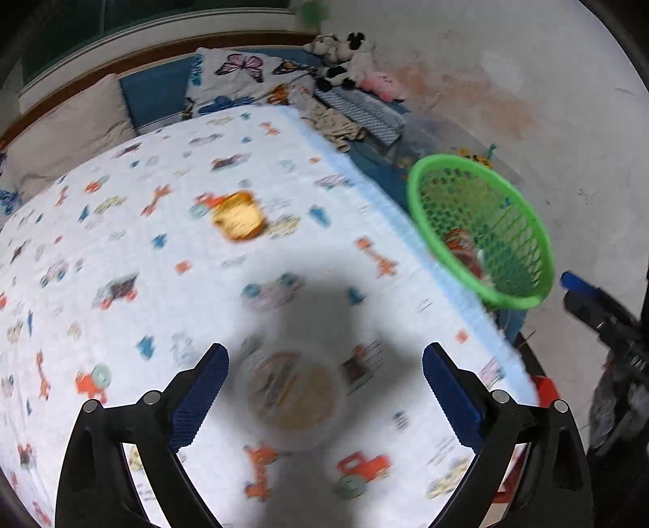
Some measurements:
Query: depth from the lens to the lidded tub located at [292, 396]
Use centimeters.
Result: 16.2 centimeters
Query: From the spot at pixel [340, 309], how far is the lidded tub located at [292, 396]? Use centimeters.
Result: 8.1 centimeters
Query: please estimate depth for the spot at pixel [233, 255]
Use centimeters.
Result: 21.4 centimeters
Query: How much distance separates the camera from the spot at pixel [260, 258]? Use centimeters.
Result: 21.9 centimeters
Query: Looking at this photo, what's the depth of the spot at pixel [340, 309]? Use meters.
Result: 0.206 meters
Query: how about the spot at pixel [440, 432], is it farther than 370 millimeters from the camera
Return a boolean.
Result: False
